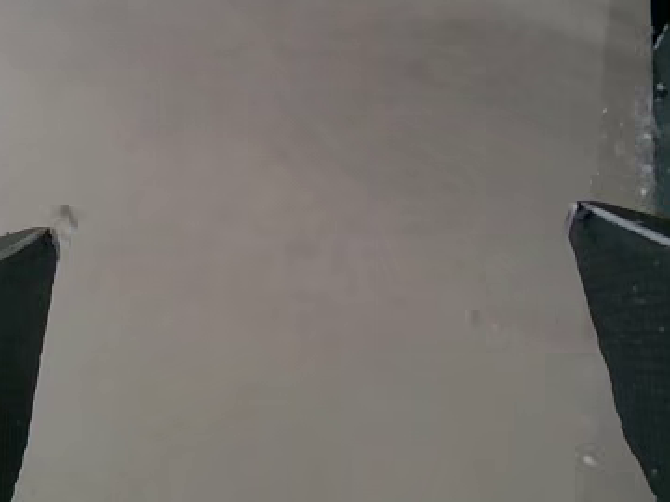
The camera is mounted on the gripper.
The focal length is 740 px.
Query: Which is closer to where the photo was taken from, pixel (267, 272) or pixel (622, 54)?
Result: pixel (267, 272)
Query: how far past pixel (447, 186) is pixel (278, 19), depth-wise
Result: roughly 4.0 cm
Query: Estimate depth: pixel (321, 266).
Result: roughly 20.0 cm
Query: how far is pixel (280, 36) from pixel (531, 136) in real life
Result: roughly 9.7 cm
